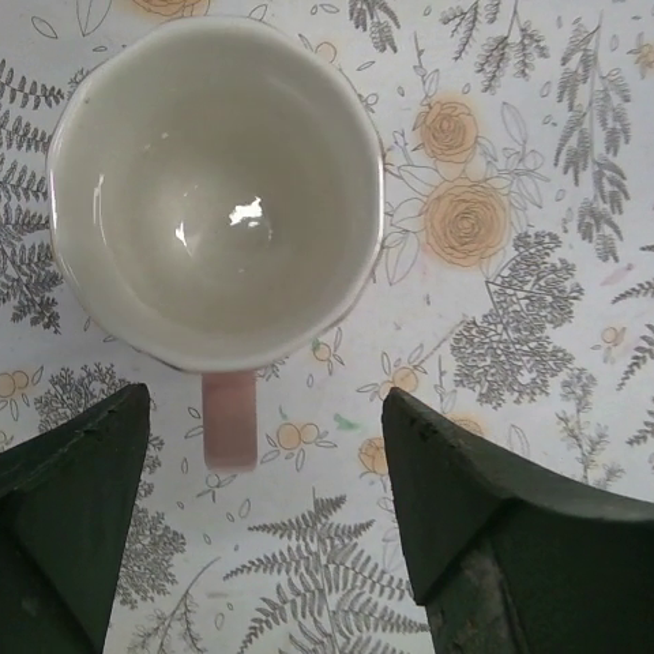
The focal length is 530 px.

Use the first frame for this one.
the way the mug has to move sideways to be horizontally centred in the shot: right.
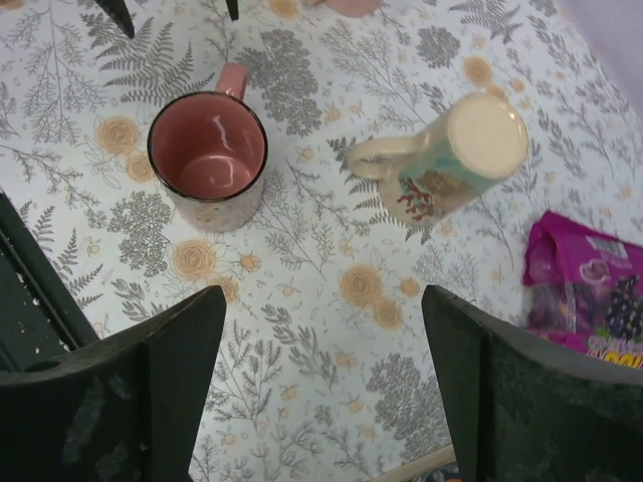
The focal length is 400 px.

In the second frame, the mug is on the right.
